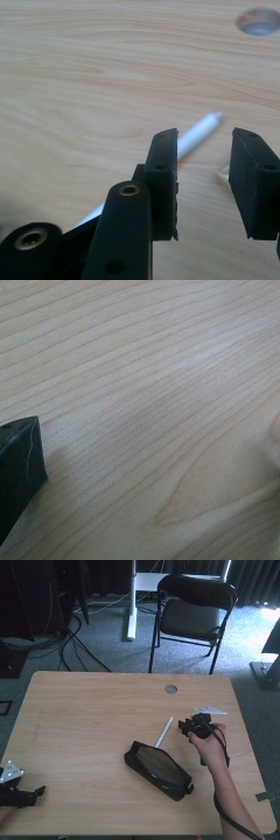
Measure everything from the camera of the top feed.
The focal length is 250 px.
The depth of the white pen at 197,132 is 187 mm.
The depth of the point at 182,97 is 224 mm.
The depth of the point at 54,132 is 243 mm.
The depth of the point at 153,116 is 221 mm.
The depth of the point at 182,45 is 262 mm.
The depth of the point at 222,184 is 171 mm.
